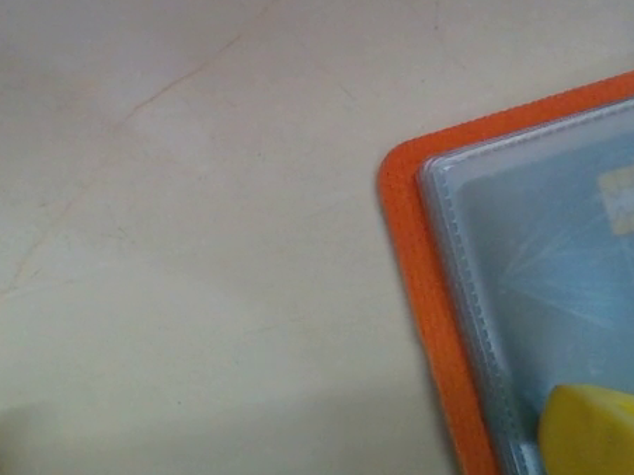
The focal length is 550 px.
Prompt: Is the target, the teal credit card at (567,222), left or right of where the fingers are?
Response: Right.

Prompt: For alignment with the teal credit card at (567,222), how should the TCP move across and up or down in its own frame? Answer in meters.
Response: Right: 0.053 meters, up: 0.028 meters.

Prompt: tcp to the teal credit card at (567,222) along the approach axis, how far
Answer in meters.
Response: About 0.017 meters.

